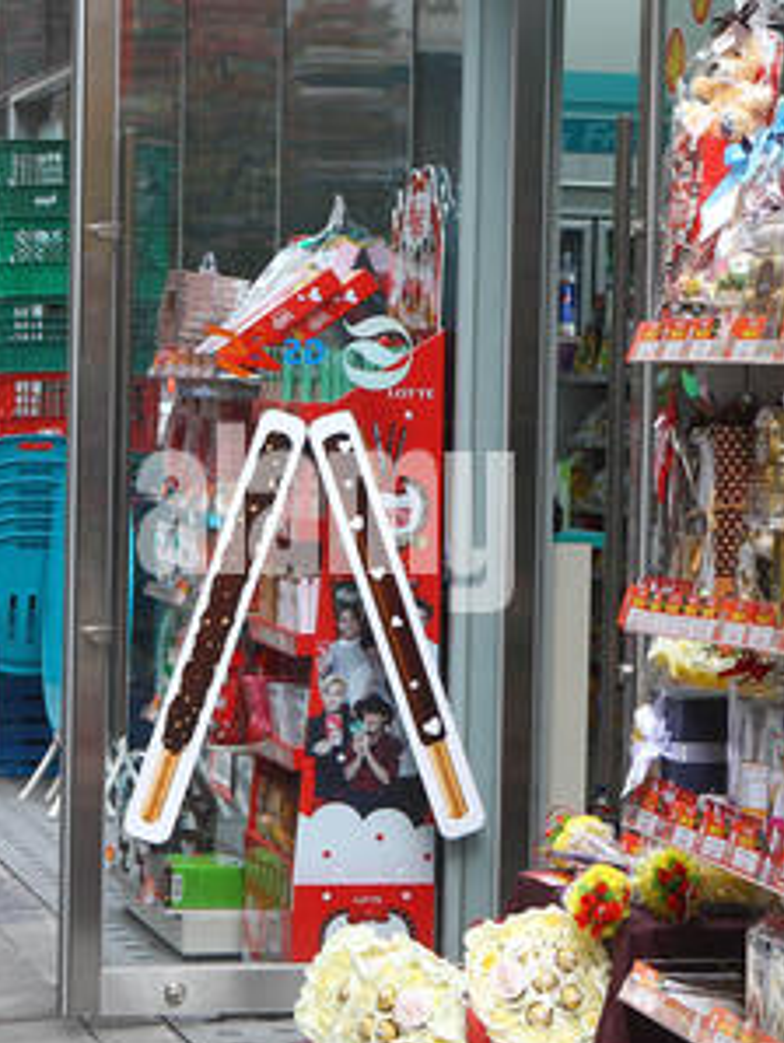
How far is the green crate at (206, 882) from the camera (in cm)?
647.7
